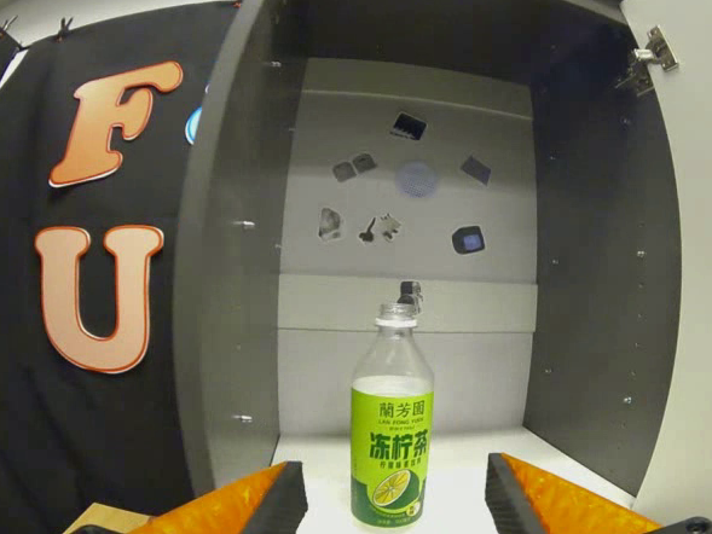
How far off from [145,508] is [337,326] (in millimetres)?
714

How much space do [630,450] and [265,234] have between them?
439mm

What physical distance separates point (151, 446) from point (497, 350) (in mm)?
684

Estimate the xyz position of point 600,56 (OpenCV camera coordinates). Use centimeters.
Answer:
(29.0, -30.6, 33.9)

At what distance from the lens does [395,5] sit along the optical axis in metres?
0.387

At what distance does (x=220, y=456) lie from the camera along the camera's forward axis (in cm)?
20.9

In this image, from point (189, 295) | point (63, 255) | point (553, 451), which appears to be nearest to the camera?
point (189, 295)

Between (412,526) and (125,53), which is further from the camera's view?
(125,53)

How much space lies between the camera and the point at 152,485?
61.9cm

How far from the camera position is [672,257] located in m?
0.255

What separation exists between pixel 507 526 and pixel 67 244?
0.852 m

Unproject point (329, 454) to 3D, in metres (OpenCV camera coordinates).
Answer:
(-0.036, 0.250, 0.406)

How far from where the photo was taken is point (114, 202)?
64.9 cm

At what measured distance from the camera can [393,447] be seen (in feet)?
0.827

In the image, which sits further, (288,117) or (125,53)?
(125,53)

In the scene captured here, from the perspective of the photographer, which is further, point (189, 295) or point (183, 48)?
point (183, 48)

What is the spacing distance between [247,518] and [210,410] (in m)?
0.121

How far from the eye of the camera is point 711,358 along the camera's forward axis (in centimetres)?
18.9

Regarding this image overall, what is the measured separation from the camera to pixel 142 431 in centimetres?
62.4

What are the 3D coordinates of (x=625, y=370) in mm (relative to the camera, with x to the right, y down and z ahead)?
(261, 112, 297)

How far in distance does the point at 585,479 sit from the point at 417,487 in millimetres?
202

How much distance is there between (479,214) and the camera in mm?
520

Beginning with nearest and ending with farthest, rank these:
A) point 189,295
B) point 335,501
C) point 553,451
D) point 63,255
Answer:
1. point 189,295
2. point 335,501
3. point 553,451
4. point 63,255
